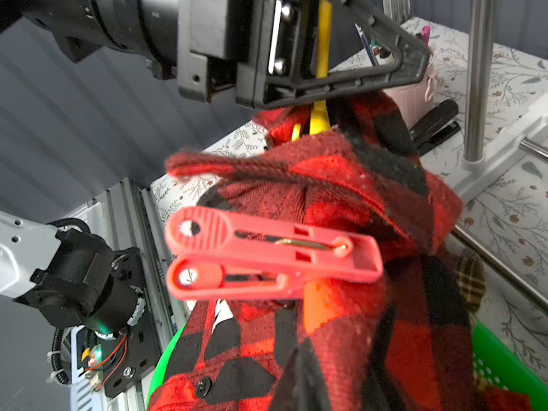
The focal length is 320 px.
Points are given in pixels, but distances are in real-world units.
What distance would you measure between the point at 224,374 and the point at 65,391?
348 mm

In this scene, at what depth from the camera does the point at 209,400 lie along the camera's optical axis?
244 mm

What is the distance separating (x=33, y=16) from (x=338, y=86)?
15.5 cm

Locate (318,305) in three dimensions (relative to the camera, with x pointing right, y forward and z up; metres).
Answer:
(0.012, 0.083, -0.024)

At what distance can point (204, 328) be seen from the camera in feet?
1.03

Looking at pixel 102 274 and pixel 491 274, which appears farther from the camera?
pixel 102 274

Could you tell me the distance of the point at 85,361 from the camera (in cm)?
49.1

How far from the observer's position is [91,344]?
1.647ft

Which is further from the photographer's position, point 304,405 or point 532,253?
point 532,253

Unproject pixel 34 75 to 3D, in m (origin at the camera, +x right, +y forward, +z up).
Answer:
(-0.380, 0.596, 0.200)

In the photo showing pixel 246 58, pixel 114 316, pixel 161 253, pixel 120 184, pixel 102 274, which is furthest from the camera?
pixel 120 184

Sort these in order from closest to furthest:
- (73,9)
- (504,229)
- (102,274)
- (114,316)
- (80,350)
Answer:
(73,9), (504,229), (102,274), (114,316), (80,350)

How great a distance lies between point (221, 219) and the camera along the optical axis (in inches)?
3.30

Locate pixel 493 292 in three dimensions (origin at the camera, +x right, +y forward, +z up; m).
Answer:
(0.240, 0.319, -0.089)

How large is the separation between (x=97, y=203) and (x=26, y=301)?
352mm

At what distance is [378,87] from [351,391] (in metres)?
0.12

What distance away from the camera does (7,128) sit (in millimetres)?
628

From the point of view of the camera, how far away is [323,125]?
154mm

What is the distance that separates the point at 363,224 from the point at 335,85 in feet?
0.23

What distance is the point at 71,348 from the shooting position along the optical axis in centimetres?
51.9

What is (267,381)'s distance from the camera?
0.746 feet

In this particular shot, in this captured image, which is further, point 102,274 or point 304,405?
point 102,274

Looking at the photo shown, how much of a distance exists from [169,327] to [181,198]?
0.23 metres
